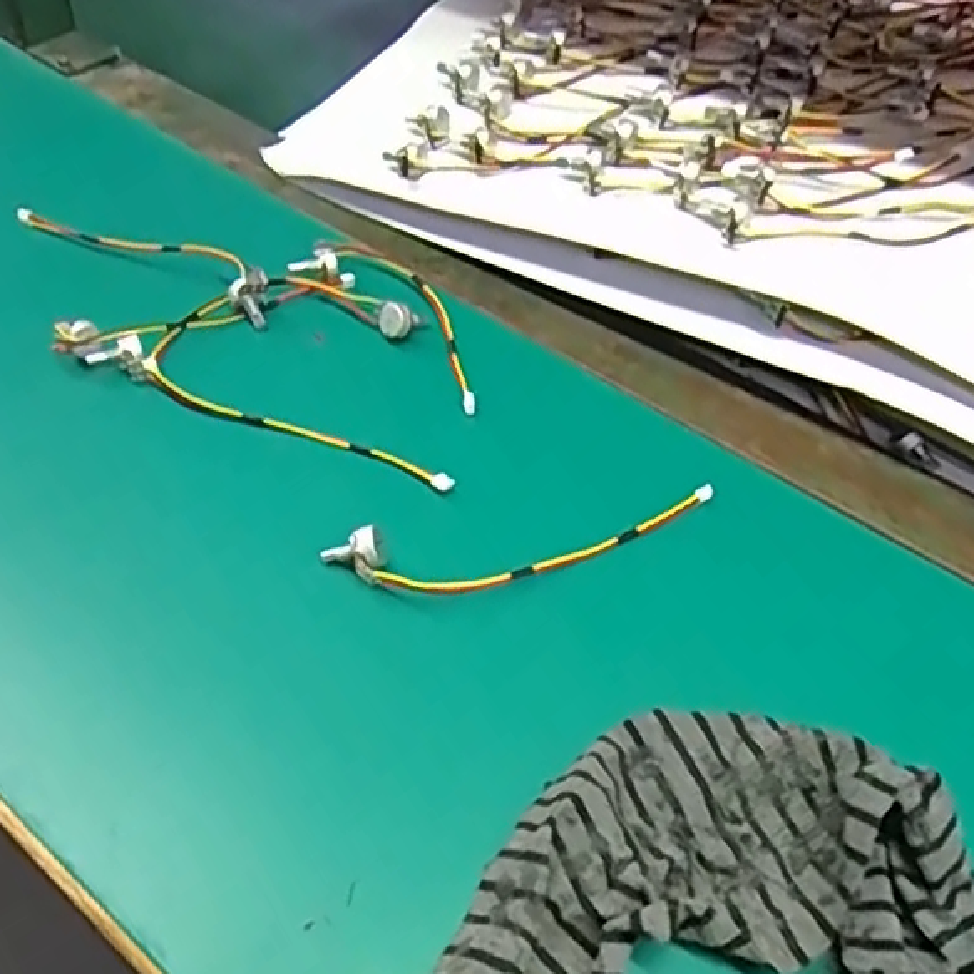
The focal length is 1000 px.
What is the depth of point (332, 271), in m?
0.484
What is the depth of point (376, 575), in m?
0.386
